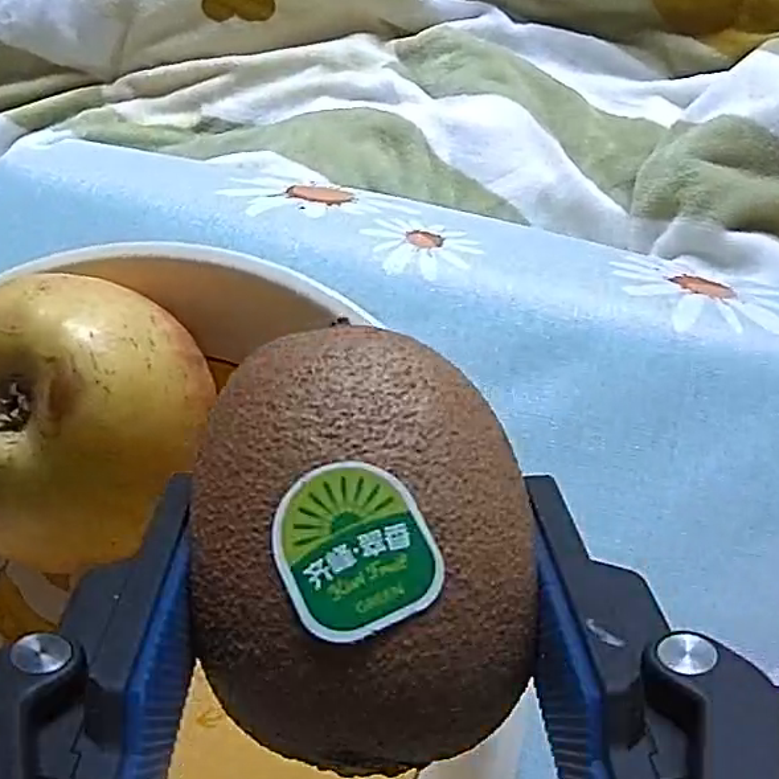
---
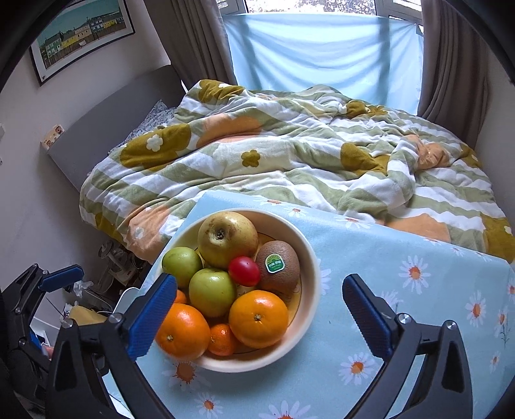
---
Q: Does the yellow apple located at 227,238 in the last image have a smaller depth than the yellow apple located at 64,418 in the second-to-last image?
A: nope
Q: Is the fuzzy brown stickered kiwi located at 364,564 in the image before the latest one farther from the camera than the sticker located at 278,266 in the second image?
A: nope
